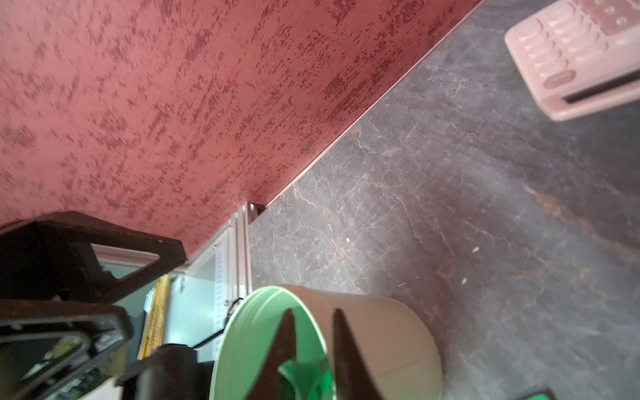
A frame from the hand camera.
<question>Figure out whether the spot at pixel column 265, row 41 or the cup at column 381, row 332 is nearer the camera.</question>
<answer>The cup at column 381, row 332</answer>
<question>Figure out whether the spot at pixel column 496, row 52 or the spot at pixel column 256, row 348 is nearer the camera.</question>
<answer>The spot at pixel column 256, row 348</answer>
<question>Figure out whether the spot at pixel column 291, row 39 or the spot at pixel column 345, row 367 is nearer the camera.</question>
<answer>The spot at pixel column 345, row 367</answer>
